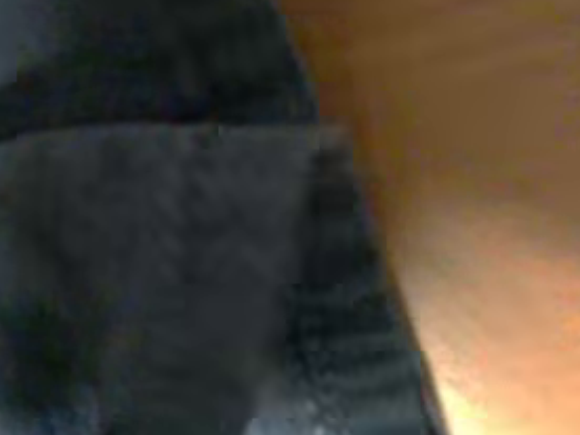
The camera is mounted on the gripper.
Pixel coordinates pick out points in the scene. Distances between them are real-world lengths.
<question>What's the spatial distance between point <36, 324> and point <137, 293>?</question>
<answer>About 0.7 inches.</answer>
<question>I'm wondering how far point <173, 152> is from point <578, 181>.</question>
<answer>I'd say 2.1 inches.</answer>
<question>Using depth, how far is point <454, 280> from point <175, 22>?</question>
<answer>Best guess: 2.0 inches.</answer>
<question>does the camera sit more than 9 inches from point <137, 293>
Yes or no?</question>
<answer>no</answer>
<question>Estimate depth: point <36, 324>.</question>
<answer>Close to 3.9 inches.</answer>
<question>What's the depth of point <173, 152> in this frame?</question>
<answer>Its depth is about 3.7 inches.</answer>
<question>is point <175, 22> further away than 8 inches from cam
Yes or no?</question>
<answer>no</answer>
